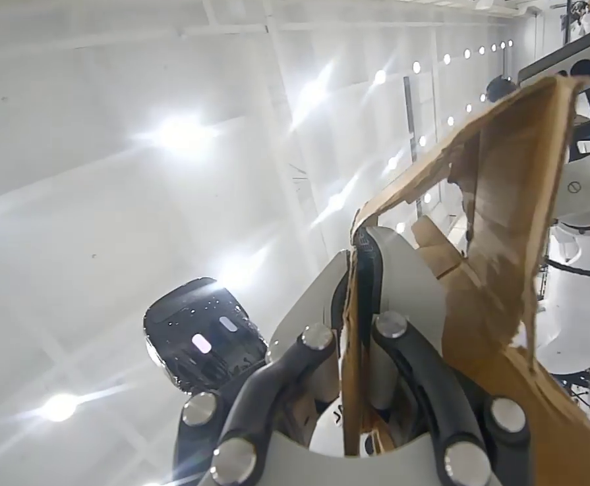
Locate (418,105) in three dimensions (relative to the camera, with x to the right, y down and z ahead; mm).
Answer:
(2411, -2662, 5758)

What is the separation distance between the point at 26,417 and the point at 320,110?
501.3 centimetres

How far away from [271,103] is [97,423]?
427.9 centimetres

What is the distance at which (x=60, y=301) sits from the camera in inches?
131.72

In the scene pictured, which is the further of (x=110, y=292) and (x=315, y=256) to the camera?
(x=315, y=256)

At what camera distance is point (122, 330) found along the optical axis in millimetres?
3612

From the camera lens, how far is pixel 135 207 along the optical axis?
364.3 cm

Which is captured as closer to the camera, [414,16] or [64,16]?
[64,16]

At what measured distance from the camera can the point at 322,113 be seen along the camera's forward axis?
15.592ft

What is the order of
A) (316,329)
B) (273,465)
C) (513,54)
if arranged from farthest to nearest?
(513,54) > (316,329) > (273,465)

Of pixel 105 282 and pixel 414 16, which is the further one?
pixel 414 16

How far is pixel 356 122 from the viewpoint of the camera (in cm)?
509.3

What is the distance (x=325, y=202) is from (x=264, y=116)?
58.40 inches

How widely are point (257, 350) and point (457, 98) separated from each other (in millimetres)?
7475

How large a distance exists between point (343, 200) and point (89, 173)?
10.812 feet

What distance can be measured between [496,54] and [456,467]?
29.655 feet

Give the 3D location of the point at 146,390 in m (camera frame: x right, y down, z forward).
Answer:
(-1.639, 1.649, 3.692)

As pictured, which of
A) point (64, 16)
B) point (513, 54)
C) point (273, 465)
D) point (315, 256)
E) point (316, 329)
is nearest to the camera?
point (273, 465)

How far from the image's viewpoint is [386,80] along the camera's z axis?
539.3cm

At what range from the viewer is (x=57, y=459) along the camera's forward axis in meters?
3.280

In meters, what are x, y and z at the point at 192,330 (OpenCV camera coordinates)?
(-0.159, 0.140, 0.532)

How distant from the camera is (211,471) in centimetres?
6.0

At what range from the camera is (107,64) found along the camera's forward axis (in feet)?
11.272
